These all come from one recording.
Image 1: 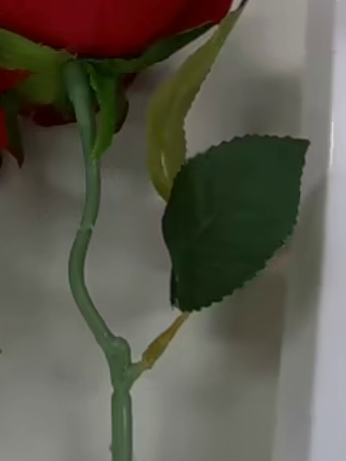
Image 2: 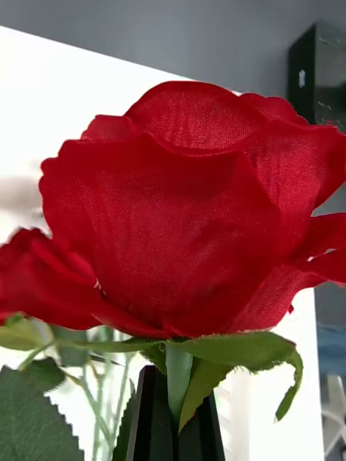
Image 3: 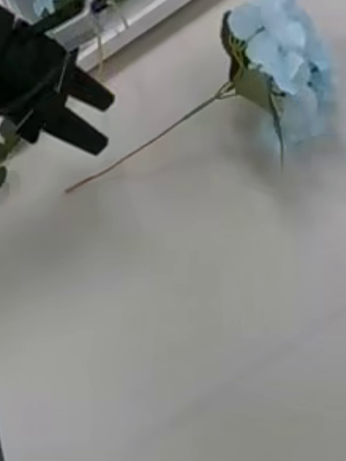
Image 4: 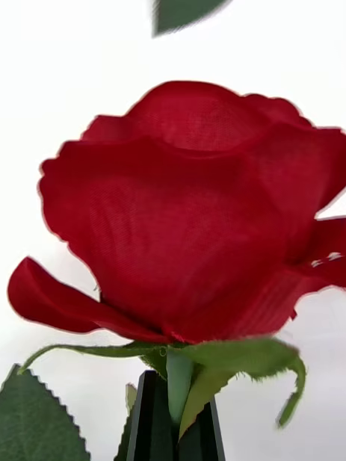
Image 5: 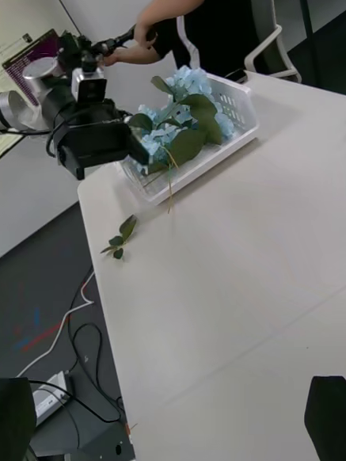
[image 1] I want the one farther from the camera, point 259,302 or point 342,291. Point 259,302
